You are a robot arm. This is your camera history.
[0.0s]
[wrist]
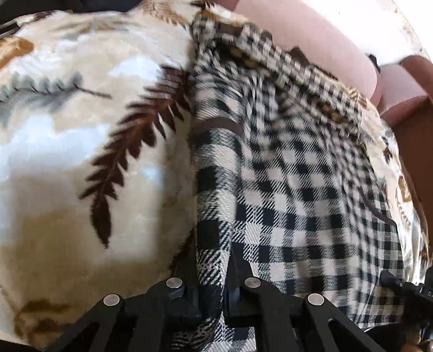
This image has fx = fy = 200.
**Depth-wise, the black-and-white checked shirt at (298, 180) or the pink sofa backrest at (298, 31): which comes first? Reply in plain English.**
Pretty sure it's the black-and-white checked shirt.

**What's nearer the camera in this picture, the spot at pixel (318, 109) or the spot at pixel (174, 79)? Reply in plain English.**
The spot at pixel (174, 79).

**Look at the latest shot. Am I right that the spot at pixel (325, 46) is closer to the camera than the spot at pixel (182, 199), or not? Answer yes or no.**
No

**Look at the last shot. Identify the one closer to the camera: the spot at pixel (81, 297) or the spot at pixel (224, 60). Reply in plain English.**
The spot at pixel (81, 297) is closer to the camera.

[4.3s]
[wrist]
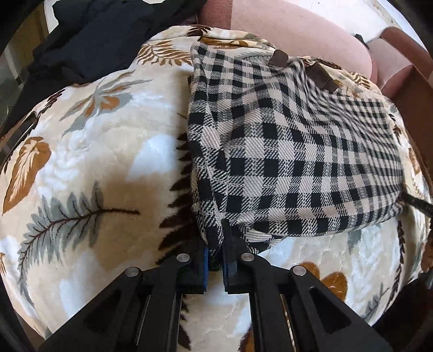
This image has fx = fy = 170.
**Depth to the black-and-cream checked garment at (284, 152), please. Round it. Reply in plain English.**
Around 0.13 m.

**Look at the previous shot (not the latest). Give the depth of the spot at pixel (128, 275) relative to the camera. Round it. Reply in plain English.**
The spot at pixel (128, 275) sits about 0.09 m away.

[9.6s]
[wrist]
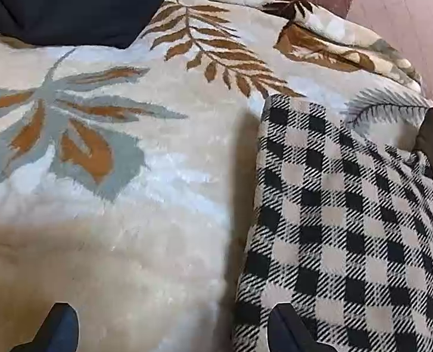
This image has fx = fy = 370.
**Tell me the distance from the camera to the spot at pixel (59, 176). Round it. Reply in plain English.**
I'd estimate 0.19 m.

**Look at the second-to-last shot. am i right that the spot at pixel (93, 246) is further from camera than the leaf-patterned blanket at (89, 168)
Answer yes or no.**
No

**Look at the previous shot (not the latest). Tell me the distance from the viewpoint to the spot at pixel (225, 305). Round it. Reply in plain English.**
Maybe 0.10 m.

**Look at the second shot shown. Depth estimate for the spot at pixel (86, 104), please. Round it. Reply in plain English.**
It's roughly 0.19 m from the lens.

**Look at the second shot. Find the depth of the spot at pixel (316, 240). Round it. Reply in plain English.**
Around 0.14 m.

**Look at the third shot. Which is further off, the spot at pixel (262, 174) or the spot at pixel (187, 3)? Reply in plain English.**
the spot at pixel (187, 3)

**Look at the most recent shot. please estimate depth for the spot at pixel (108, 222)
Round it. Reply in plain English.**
Maybe 0.18 m.

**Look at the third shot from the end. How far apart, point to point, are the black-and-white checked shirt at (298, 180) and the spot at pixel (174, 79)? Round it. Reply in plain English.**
Around 0.17 m, point to point.

